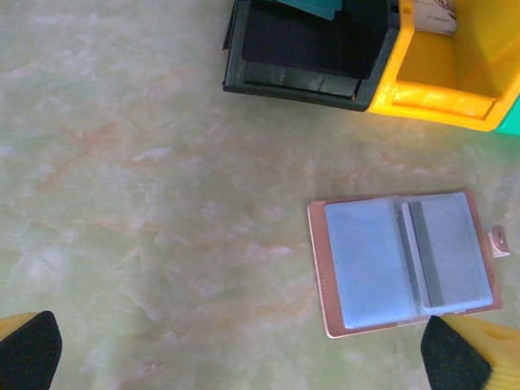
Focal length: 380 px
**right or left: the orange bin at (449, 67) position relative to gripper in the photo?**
Right.

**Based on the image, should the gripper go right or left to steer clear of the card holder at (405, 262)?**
Left.

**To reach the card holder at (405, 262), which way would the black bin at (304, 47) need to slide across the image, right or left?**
Right.

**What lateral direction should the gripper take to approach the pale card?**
Right.

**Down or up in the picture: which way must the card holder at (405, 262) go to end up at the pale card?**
Up.

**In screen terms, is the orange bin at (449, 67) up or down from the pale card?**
Down.

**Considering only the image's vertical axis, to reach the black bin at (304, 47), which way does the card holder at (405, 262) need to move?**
Up.

